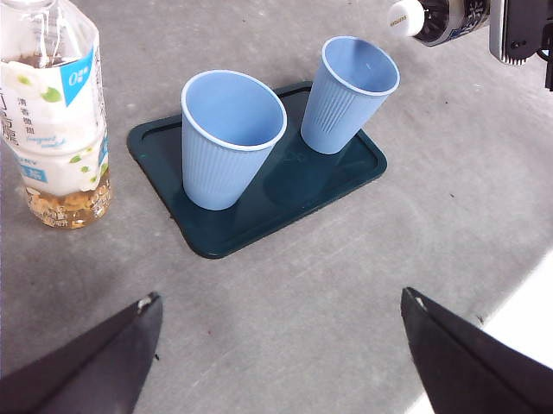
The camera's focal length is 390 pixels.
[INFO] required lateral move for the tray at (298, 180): right
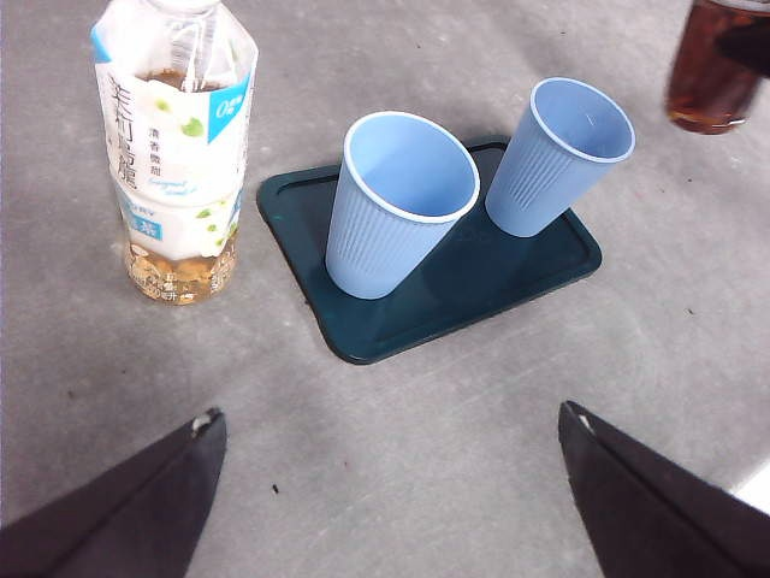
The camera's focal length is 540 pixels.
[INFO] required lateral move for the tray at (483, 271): right
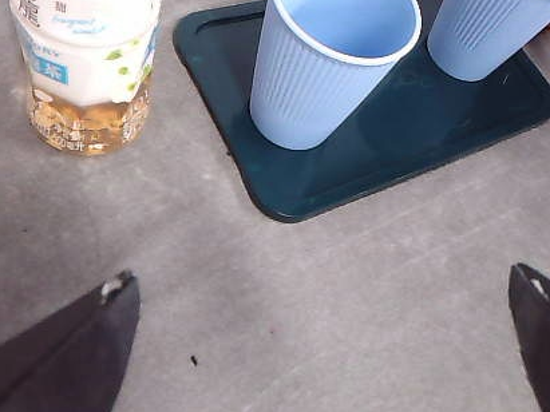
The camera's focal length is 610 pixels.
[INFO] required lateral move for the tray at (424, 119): right
